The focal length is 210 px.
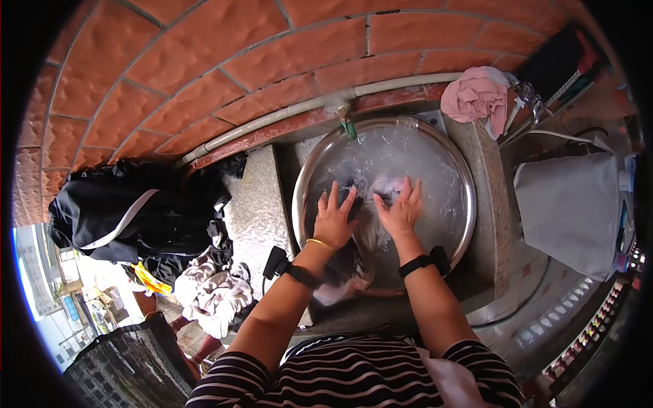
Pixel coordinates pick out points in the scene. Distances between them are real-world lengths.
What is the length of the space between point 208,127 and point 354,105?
309 millimetres

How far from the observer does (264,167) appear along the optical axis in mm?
524

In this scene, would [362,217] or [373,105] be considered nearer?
[373,105]

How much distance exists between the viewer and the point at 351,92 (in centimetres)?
37.1

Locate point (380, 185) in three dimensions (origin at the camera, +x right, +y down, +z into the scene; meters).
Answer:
(0.124, -0.041, 0.533)

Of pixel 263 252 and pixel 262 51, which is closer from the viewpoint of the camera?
pixel 262 51

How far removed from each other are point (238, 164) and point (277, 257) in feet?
0.952

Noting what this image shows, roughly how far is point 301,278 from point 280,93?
0.343 metres

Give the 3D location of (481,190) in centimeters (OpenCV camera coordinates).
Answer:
(38.1, -2.7, 43.4)

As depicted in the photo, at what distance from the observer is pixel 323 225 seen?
0.461 metres

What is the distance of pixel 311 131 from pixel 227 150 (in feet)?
0.787

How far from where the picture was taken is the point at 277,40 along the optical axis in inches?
7.76

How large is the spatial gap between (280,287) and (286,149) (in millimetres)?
416

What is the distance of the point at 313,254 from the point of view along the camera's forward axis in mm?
398

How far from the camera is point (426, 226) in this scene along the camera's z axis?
21.19 inches

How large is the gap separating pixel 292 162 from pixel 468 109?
1.667 feet

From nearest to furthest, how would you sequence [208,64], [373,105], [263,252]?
[208,64] < [373,105] < [263,252]

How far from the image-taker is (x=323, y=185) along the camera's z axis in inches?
21.20

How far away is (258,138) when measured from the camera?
16.94 inches

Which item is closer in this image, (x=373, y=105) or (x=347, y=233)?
(x=373, y=105)

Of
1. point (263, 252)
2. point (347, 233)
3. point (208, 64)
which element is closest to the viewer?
point (208, 64)

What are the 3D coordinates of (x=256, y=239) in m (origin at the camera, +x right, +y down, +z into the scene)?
(-0.198, 0.101, 0.519)

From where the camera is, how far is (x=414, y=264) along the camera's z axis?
16.27 inches
